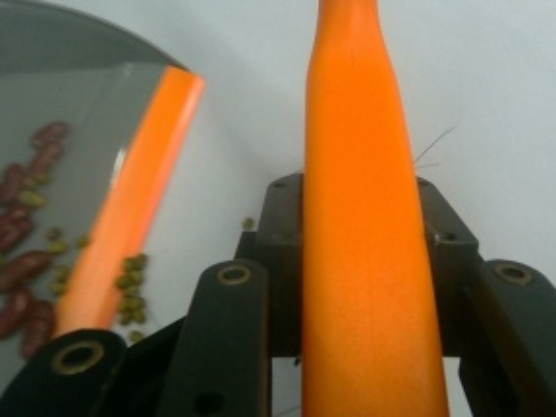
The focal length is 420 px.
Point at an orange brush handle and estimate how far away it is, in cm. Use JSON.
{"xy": [87, 305], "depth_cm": 13.8}
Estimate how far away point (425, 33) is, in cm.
21.9
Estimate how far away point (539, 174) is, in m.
0.181
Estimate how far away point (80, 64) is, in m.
0.187
